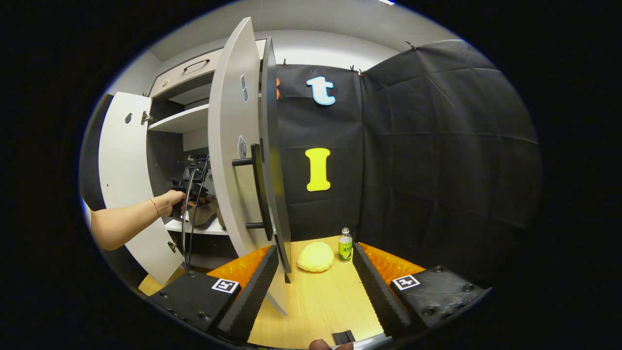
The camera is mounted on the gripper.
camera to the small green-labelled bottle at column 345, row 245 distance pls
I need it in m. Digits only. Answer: 0.647
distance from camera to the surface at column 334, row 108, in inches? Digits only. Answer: 40.3
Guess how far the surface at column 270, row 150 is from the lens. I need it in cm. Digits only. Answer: 41.3
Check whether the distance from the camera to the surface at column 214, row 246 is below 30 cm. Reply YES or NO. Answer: NO.
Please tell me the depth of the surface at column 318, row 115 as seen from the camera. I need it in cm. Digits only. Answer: 101.1
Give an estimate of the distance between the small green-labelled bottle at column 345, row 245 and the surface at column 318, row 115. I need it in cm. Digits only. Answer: 93.0
